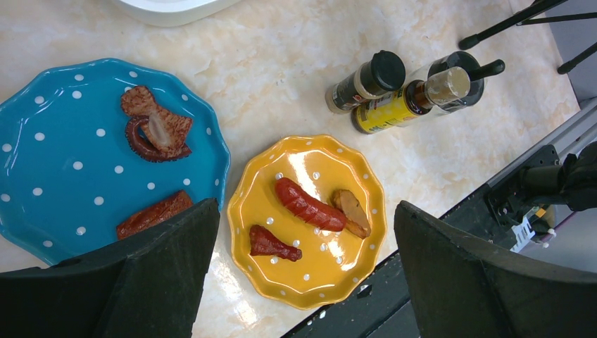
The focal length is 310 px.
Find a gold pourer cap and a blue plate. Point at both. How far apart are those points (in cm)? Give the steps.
Gold pourer cap: pixel (448, 84), depth ≈ 26.2 cm
Blue plate: pixel (77, 182), depth ≈ 27.5 cm
Gap across the image ≈ 34.3 cm
Depth gap = 27.5 - 26.2 = 1.3 cm
Total distance = √(gap across the image² + depth gap²) = √(34.3² + 1.3²) = 34.3 cm
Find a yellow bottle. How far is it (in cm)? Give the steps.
Position in the image: (407, 103)
Edge pixels: (404, 87), (418, 116)
Span in pixels = √((418 - 404)² + (116 - 87)²) = 32 px
True span ≈ 3.3 cm
Distance from the camera = focal length · true span / span in pixels = 310 · 3.3 / 32 = 32.0 cm
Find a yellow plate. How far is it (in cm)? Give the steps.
Position in the image: (312, 282)
Edge pixels: (300, 136), (314, 307)
Span in pixels = √((314 - 300)² + (307 - 136)²) = 172 px
True span ≈ 19.2 cm
Distance from the camera = focal length · true span / span in pixels = 310 · 19.2 / 172 = 34.6 cm
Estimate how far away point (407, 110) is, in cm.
31.2
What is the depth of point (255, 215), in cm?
33.4
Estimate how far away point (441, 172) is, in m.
0.45
